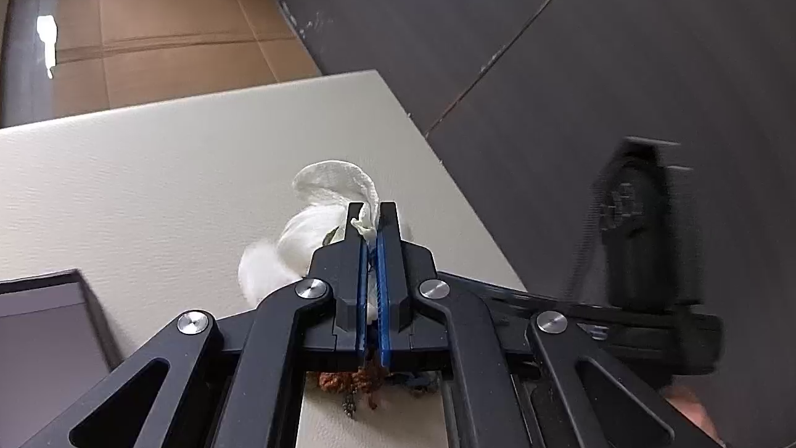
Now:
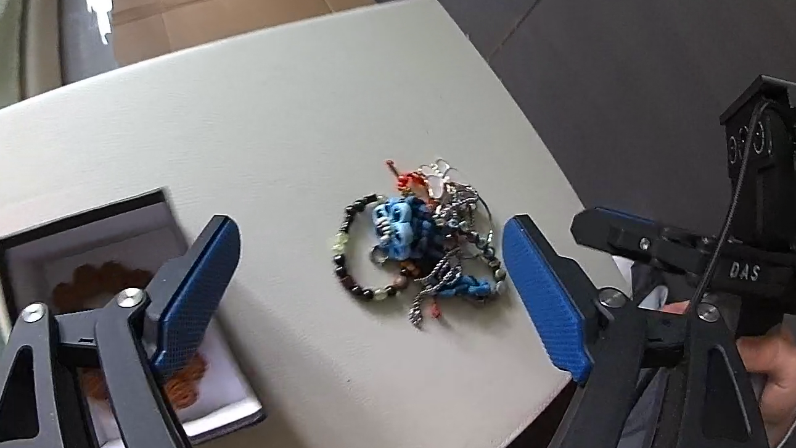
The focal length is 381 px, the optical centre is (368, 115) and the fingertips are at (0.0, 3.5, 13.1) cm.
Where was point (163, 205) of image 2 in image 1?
[75, 285]
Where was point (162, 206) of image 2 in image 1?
[74, 286]
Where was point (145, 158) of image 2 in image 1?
[64, 226]
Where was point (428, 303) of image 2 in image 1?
[360, 392]
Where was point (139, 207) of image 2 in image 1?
[51, 285]
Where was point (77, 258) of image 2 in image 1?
out of view
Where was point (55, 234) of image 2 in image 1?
out of view
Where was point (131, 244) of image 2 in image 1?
[44, 317]
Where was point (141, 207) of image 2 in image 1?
[54, 285]
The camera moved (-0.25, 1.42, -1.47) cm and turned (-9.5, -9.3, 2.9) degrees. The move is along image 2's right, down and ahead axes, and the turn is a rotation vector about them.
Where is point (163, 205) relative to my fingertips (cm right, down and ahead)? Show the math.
In image 1: (75, 285)
Lens distortion: too large to triangulate
Depth by eye ≈ 15.3 cm
Right of the camera ≈ -9.4 cm
Down from the camera ≈ 4.1 cm
From the fingertips = (right, down, depth) - fingertips = (-9.4, 4.1, 15.3) - (0.0, 3.5, 13.1) = (-9.4, 0.6, 2.2) cm
Would the fingertips close on that exact spot? no
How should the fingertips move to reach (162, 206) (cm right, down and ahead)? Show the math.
In image 1: (74, 286)
Lens distortion: too large to triangulate
Depth by eye ≈ 15.4 cm
Right of the camera ≈ -9.5 cm
Down from the camera ≈ 4.2 cm
From the fingertips = (right, down, depth) - fingertips = (-9.5, 4.2, 15.4) - (0.0, 3.5, 13.1) = (-9.5, 0.7, 2.3) cm
Would the fingertips close on that exact spot? no
